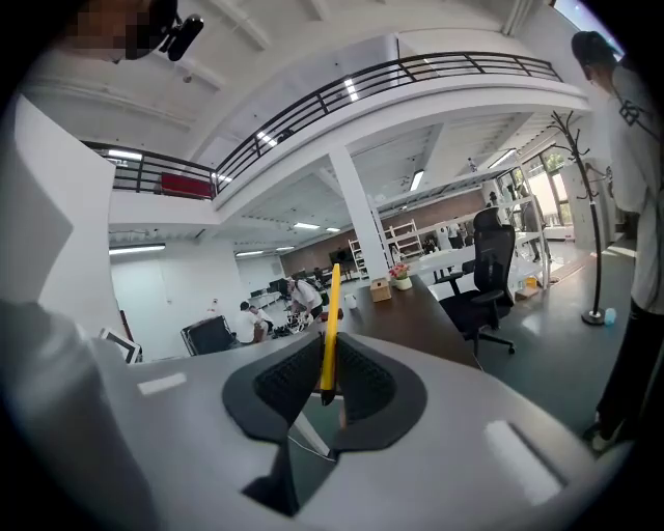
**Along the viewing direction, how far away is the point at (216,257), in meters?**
The point at (216,257) sits about 3.325 m away.

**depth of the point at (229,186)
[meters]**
The depth is 2.011 m.

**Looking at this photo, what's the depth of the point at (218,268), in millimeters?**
Around 3307 mm.

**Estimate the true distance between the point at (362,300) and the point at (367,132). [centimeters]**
Straight line: 167.5 cm.

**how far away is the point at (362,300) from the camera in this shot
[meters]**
Depth: 1.138 m.

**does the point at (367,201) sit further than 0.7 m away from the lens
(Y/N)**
Y.

